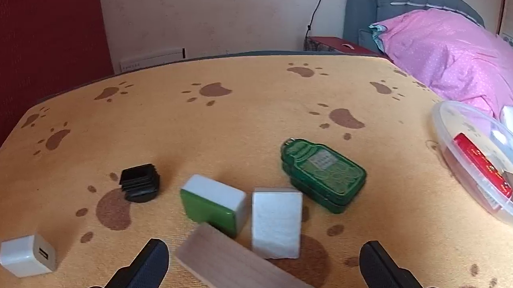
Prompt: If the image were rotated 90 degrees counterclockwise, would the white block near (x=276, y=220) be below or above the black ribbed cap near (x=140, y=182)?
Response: above

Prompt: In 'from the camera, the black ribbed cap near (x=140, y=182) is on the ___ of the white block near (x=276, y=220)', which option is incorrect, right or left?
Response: right

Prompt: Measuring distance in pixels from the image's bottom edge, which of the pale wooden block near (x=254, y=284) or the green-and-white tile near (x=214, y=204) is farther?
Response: the green-and-white tile

